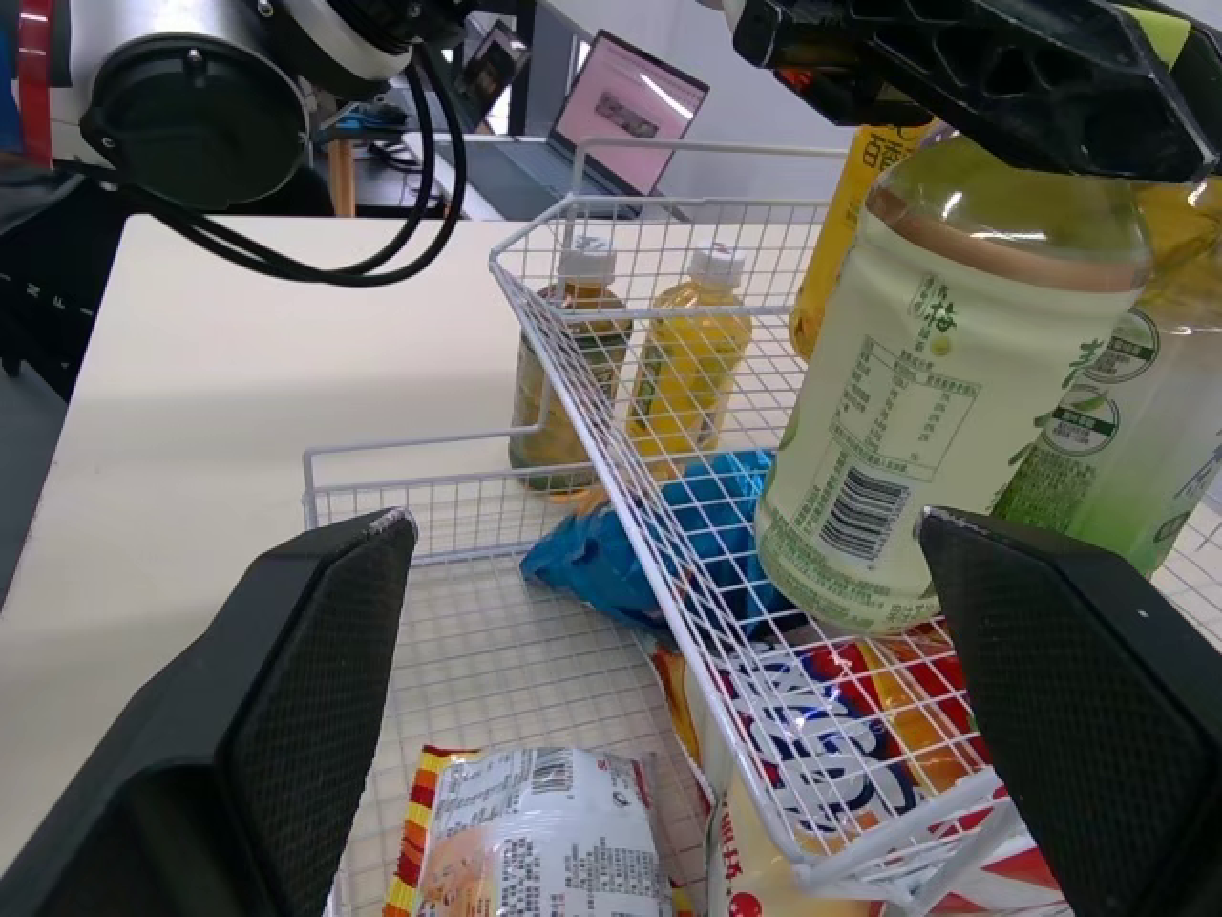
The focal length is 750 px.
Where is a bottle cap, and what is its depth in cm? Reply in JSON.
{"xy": [715, 262], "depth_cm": 39.8}
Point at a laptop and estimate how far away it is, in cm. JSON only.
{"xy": [625, 94], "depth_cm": 123.8}
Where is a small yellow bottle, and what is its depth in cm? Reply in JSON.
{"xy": [694, 352], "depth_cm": 41.1}
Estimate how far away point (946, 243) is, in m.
0.143
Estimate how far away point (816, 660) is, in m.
0.271
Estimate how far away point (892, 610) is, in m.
0.186
